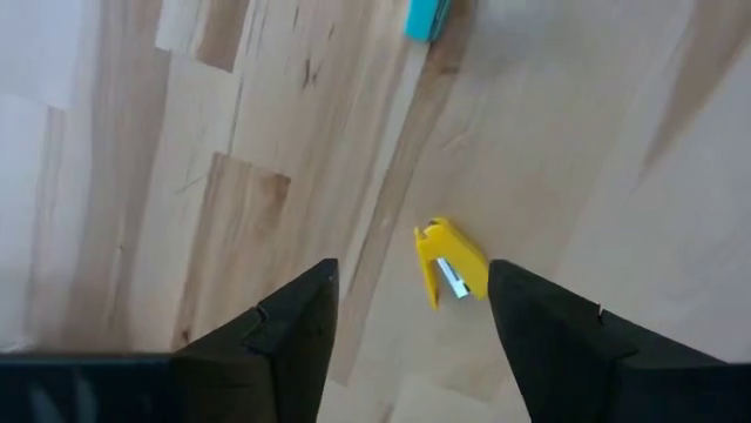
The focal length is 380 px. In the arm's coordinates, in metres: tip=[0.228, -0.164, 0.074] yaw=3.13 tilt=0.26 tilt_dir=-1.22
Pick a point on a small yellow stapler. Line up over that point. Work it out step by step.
Small yellow stapler: at (450, 264)
Going straight down, the gripper lands at: (414, 240)
Gap right in the picture: about 0.017 m
Gap up in the picture: about -0.011 m
Picture right, in the arm's axes = (cos(yaw), sin(yaw)) = (cos(3.13), sin(3.13)) = (-1.000, 0.012)
Picture up, in the arm's axes = (-sin(yaw), cos(yaw)) = (-0.012, -1.000)
Move = gap right * picture right + gap up * picture up = 0.017 * (-1.000, 0.012) + (-0.011) * (-0.012, -1.000) = (-0.017, 0.011) m
Goal = tip + move = (0.228, -0.164) + (-0.017, 0.011) = (0.211, -0.153) m
Length of the move = sqrt((-0.017)^2 + 0.011^2) = 0.02025 m
Lined up to begin with (within 0.02 m)? 0.02025 >= 0.02, so no
